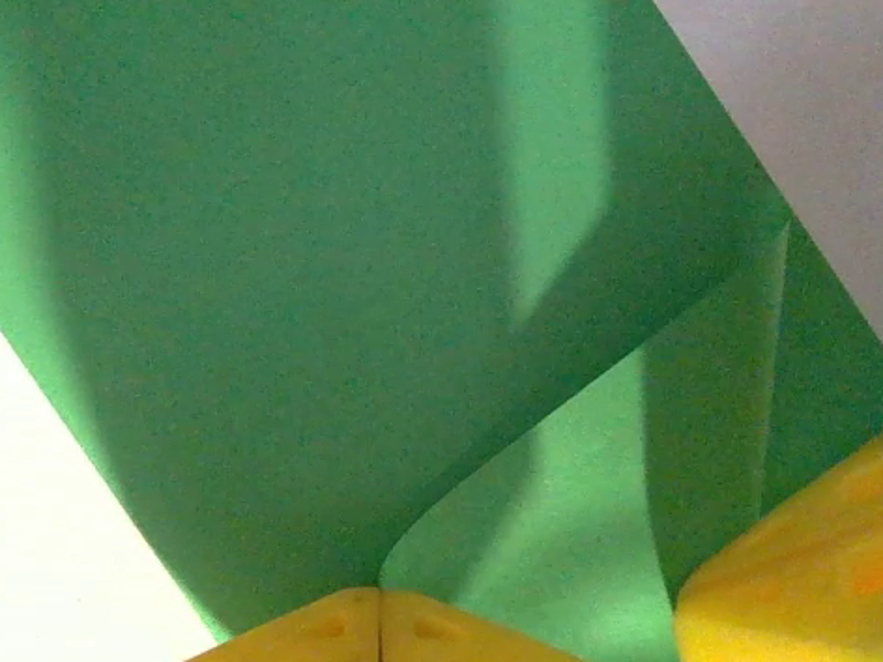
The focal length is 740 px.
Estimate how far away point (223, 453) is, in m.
0.10
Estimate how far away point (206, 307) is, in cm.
9.6
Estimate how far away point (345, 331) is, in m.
0.10
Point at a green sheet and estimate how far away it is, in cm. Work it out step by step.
Position in the image: (324, 197)
Opposite edges: (77, 435), (667, 26)
Apparent size = sqrt((667 - 77)^2 + (435 - 26)^2) = 718 px
Real size: about 9.8 cm
Depth = focal length * real size / apparent size = 740 * 9.8 / 718 = 10.1 cm
